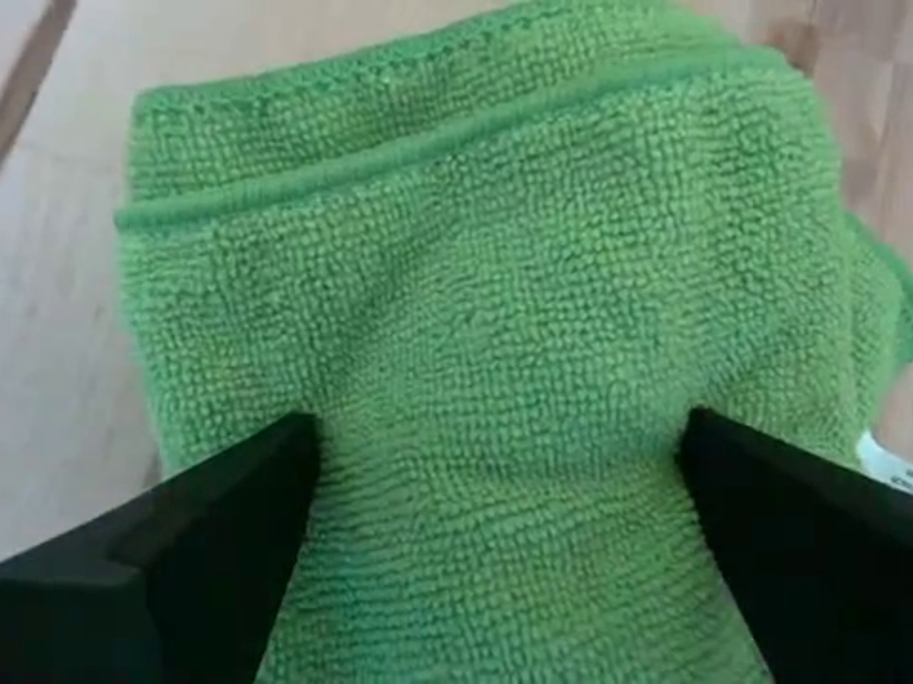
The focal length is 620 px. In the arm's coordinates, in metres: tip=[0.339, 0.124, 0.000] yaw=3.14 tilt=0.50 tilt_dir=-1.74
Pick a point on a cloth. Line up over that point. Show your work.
Cloth: pixel (487, 342)
Going straight down, the gripper lands at: (509, 447)
Error right in the image ≈ -0.006 m
Error up in the image ≈ 0.017 m
Image right, in the arm's axes = (cos(yaw), sin(yaw)) = (cos(3.14), sin(3.14)) = (-1.000, 0.002)
Image up, in the arm's axes = (-sin(yaw), cos(yaw)) = (-0.002, -1.000)
Move = error right × image right + error up × image up = -0.006 × (-1.000, 0.002) + 0.017 × (-0.002, -1.000) = (0.006, -0.017) m
Goal = tip + move = (0.339, 0.124) + (0.006, -0.017) = (0.345, 0.107) m
Distance to move = √(0.006² + (-0.017)²) = 0.018 m
Lined up already (within 0.02 m)? 0.018 < 0.02, so yes
